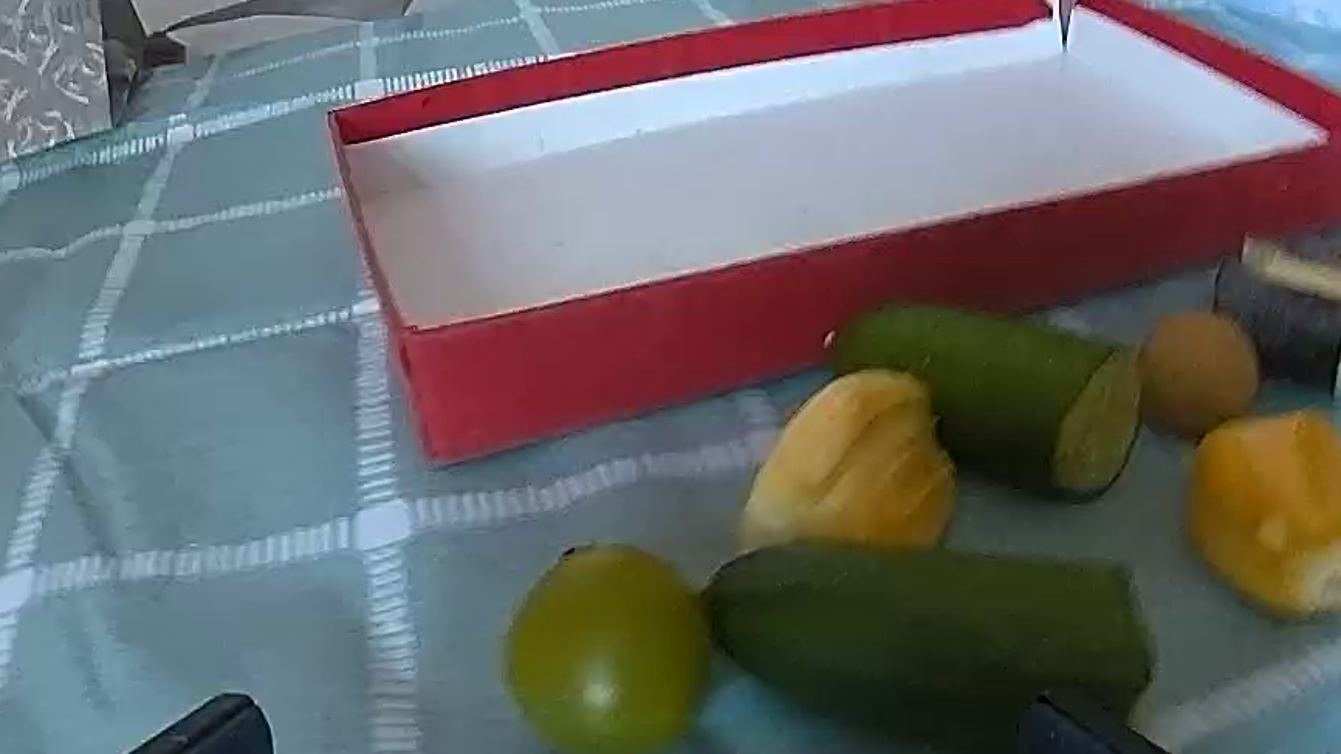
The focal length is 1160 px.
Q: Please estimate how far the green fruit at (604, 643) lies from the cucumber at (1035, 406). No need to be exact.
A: ~10 centimeters
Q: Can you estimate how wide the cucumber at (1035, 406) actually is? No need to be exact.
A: ~3 centimeters
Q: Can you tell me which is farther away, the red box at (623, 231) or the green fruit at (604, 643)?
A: The red box
